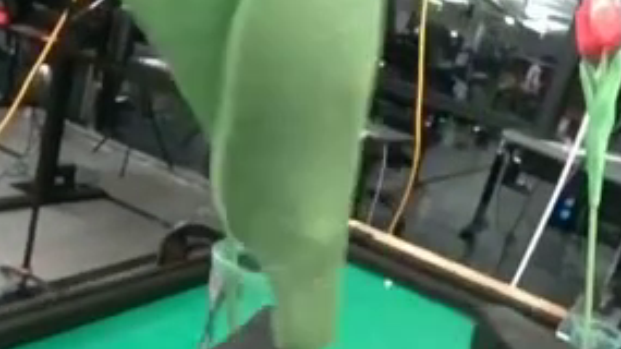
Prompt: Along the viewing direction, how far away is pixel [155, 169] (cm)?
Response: 398.1 cm

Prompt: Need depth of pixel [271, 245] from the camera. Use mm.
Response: 84 mm

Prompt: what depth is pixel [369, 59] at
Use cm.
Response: 7.9 cm

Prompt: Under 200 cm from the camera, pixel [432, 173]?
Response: Nope

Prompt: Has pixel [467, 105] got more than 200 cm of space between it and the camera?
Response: Yep

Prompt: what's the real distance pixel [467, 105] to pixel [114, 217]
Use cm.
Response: 180.9 cm

